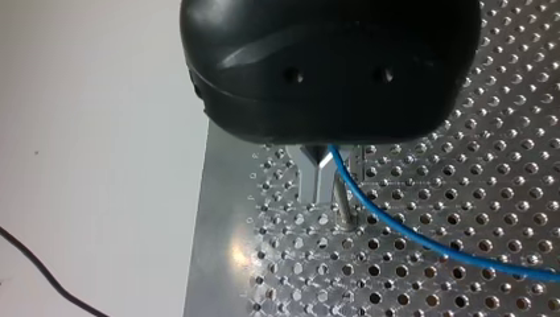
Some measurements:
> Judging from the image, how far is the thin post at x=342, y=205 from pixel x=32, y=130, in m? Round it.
Approx. 0.35 meters
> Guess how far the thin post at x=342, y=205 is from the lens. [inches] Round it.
Approx. 12 inches
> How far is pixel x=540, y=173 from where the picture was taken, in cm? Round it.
Approx. 31 centimeters
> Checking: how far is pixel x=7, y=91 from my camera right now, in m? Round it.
Approx. 0.46 meters
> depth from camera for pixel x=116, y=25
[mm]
Approx. 474 millimeters
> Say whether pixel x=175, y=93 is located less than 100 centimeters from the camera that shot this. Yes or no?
Yes
